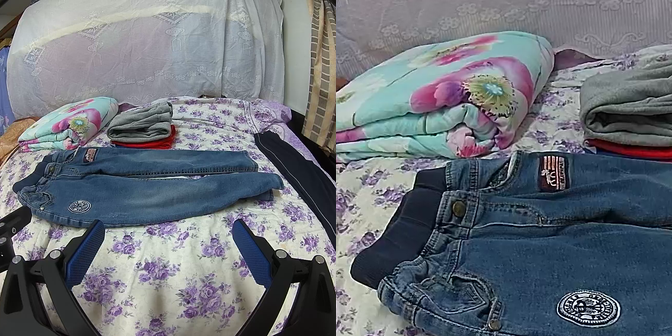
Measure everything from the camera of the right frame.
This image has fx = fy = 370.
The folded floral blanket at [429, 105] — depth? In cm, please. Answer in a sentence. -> The distance between the lens and the folded floral blanket at [429, 105] is 56.3 cm.
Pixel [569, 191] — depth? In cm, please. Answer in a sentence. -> The distance between the lens and pixel [569, 191] is 41.1 cm.
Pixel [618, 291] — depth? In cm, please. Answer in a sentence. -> The distance between the lens and pixel [618, 291] is 29.7 cm.
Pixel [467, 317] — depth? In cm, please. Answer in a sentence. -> The distance between the lens and pixel [467, 317] is 24.7 cm.
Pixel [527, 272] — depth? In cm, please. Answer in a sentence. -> The distance between the lens and pixel [527, 272] is 32.0 cm.
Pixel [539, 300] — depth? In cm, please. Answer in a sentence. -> The distance between the lens and pixel [539, 300] is 29.2 cm.
